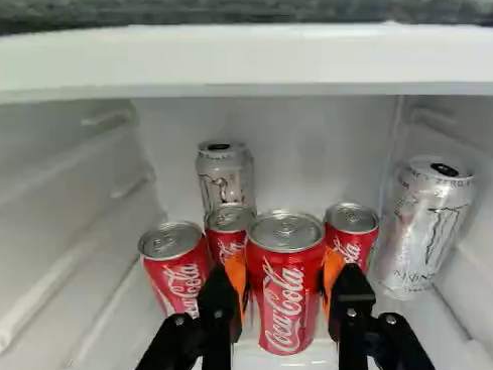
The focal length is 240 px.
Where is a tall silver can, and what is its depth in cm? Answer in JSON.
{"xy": [428, 203], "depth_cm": 20.8}
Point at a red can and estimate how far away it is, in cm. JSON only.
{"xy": [285, 243], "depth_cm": 15.0}
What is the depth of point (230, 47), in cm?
7.5
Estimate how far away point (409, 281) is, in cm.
25.5
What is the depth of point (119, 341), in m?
0.27
